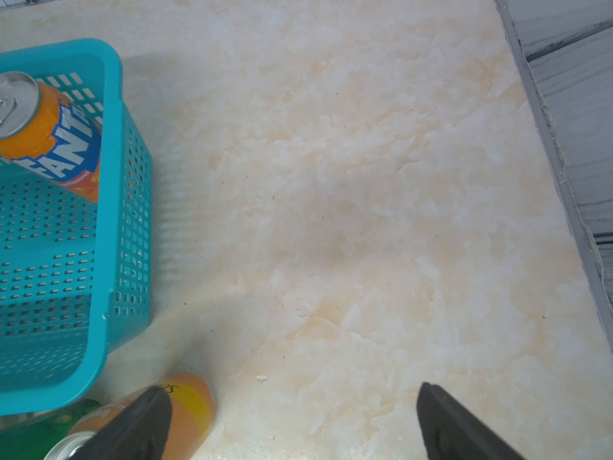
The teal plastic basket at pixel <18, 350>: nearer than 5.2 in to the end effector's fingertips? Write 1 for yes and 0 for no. 0
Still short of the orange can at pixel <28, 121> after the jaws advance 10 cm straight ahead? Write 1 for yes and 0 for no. 1
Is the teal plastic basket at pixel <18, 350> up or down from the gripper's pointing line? down
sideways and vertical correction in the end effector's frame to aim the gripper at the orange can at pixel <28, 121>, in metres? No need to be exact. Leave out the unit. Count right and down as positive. (-0.19, -0.08)
